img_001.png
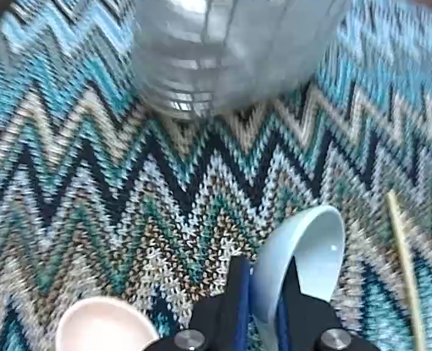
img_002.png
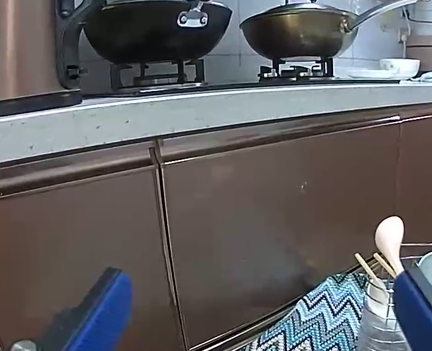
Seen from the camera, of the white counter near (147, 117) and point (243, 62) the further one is point (243, 62).
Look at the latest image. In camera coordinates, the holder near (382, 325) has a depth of 386 mm.
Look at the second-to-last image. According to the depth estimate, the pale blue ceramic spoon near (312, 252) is 139 mm from the camera.
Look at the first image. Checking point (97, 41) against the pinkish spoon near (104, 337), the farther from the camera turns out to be point (97, 41).
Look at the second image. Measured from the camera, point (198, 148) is 483 mm away.
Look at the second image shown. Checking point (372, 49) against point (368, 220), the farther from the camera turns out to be point (372, 49).
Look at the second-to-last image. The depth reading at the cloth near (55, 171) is 211 mm.
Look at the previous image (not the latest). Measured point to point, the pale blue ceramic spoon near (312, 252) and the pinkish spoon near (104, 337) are 101 mm apart.
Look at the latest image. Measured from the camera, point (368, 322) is 403 mm away.
